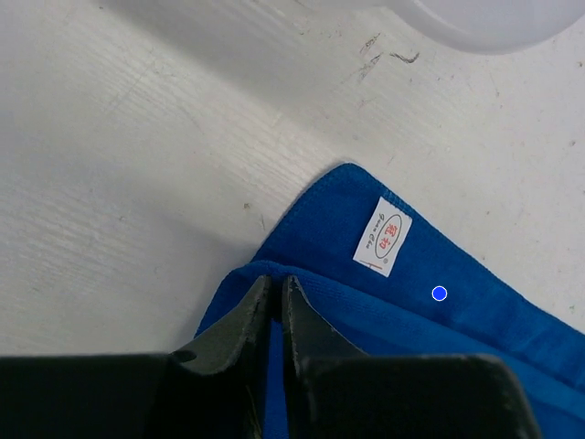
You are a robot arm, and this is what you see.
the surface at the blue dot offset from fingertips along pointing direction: 2.6 cm
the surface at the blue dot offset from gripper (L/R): 9.1 cm to the right
